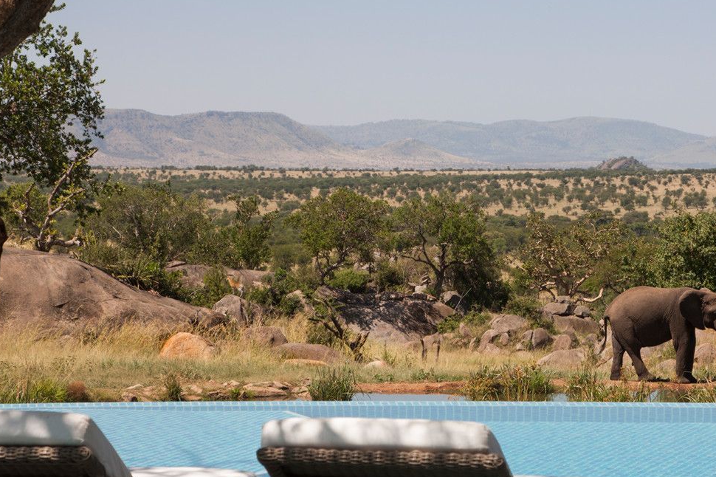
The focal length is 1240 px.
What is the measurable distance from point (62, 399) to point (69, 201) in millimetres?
9009

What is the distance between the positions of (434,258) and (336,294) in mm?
4275

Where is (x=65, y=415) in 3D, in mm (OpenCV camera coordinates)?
(-876, 529, 3889)

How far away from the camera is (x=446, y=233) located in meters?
26.5

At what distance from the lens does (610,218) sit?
50580 millimetres

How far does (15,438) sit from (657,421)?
7763 mm

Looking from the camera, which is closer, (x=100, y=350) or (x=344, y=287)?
(x=100, y=350)

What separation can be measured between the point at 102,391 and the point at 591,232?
1686cm

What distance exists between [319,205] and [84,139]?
21.6 ft

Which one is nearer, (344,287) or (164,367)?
(164,367)

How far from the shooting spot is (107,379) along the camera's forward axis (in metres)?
13.1

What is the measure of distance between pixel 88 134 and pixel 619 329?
11.5 meters

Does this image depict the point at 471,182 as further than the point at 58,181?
Yes

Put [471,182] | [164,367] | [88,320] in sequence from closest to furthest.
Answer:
[164,367]
[88,320]
[471,182]

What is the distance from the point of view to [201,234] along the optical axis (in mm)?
27788

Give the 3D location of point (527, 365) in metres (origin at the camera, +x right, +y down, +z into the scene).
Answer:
(1.91, 1.43, 13.91)

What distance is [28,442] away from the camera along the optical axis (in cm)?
383

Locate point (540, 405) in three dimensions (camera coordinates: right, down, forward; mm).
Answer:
(1638, 1492, 11089)

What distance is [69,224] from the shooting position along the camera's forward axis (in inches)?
1328

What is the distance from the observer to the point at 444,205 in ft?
88.9

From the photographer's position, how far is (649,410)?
10.8 metres

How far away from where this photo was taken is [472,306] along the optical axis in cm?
2659

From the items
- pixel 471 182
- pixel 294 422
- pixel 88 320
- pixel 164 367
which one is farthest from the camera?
pixel 471 182
